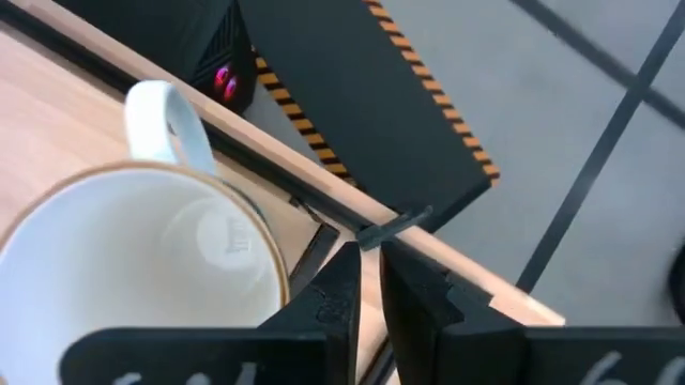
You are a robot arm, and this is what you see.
If the hand keeps moving straight where it points, how far until the fingertips are level with the handle? In cm, please. Round it. Say it as you would aloud.
Four centimetres.

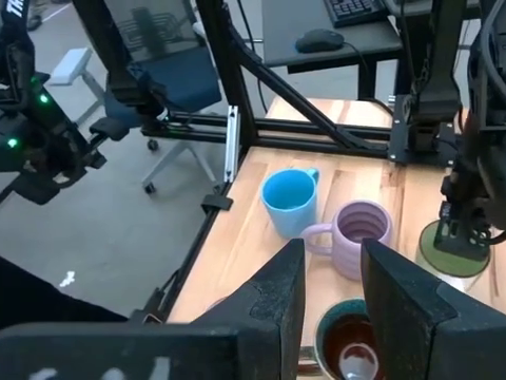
If the hand keeps moving straight where it points, how far until the fingertips are level with the lilac mug? In cm, please. Round it. Say it as you would aloud.
Thirty-seven centimetres.

